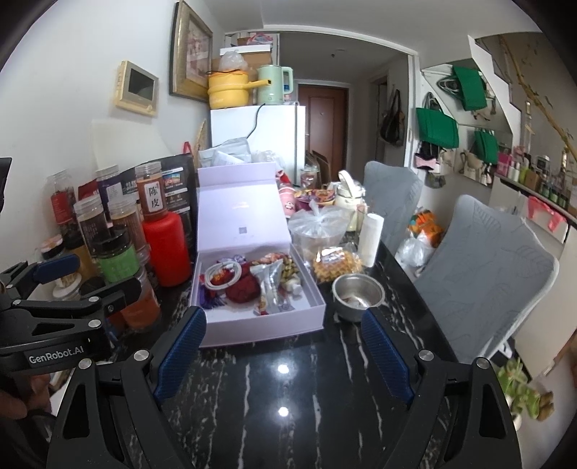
Is point (277, 246) nearer to the point the photo was taken from than point (313, 320)? Write 1 for yes and 0 for no. Answer: 0
What distance separates point (212, 184) from the camera, in centimeters? Answer in a sentence. Answer: It's roughly 60.3 centimeters from the lens.
From this vantage point, how far off is point (446, 172), in centimeters? Answer in a sentence. Answer: The camera is 168.4 centimeters from point (446, 172).
Could you estimate how far point (408, 147) is from the camera, in centimeters? Tell me briefly. Answer: 166.2 centimeters from the camera.
Which has the lower depth value, point (276, 62) or point (381, 343)? Tell me briefly. Answer: Point (381, 343), by the look of it.
How much distance lies between point (446, 172) and point (313, 320), point to point, in centimeters? Answer in a sentence. Answer: They're about 222.4 centimeters apart.
